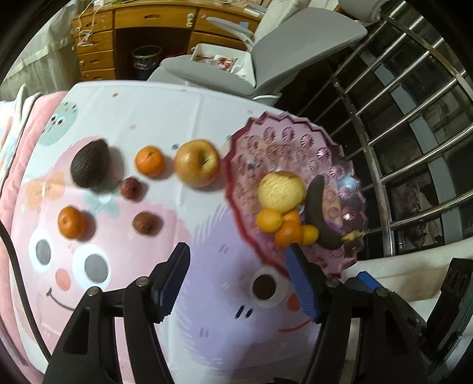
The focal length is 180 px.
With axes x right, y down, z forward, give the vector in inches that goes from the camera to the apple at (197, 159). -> (-1.8, -2.0, 8.6)
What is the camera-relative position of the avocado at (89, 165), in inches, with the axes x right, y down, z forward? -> (-7.4, -1.7, 6.9)
